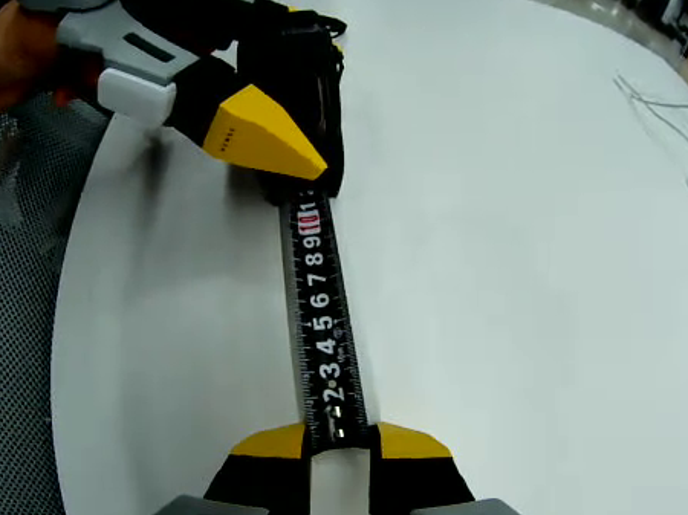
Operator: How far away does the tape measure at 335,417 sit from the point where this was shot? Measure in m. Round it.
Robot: about 0.11 m
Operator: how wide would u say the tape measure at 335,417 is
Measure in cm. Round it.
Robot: about 2 cm
